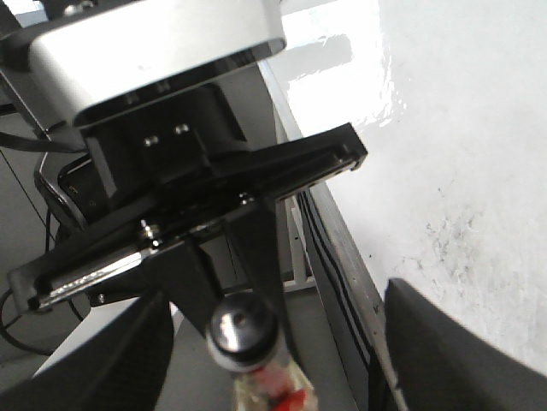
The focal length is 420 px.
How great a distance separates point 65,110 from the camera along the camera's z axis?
12.3 centimetres

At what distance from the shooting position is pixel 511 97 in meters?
0.276

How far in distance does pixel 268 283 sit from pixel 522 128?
200mm

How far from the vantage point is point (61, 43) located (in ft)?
0.354

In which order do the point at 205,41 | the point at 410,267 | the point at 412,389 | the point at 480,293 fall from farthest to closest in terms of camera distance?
the point at 410,267, the point at 480,293, the point at 205,41, the point at 412,389

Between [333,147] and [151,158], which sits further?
[333,147]

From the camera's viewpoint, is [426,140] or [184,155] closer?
[184,155]

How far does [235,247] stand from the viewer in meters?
0.163

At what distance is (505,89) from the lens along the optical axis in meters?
0.282

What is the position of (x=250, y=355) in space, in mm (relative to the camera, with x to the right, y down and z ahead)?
(-6, 34, 89)

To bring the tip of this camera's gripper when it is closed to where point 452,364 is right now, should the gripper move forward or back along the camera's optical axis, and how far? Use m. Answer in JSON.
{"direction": "back", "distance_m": 0.043}

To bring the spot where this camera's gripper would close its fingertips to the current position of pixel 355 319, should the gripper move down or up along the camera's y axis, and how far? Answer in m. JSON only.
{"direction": "down", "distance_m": 0.069}

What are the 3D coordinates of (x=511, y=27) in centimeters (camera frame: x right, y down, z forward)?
(16.5, -11.8, 29.7)

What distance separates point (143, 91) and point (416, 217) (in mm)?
235

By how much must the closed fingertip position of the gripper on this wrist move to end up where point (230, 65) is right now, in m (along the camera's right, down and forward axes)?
(-0.015, -0.072, 0.013)

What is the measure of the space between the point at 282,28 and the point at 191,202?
74 mm

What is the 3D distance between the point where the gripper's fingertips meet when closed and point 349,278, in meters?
0.222

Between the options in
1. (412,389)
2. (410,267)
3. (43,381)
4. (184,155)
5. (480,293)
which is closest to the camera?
(43,381)

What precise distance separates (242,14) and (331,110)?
1.174 ft

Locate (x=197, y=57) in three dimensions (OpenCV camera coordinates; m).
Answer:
(-0.022, -0.039, 0.118)

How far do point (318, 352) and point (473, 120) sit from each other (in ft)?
3.111

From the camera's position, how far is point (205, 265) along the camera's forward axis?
16.6cm

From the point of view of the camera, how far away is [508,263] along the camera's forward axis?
237 millimetres

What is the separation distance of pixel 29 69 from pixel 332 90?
39.3cm

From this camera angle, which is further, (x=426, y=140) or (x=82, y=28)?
(x=426, y=140)

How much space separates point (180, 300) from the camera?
0.158 meters

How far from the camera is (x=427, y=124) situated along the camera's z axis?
33.2 cm
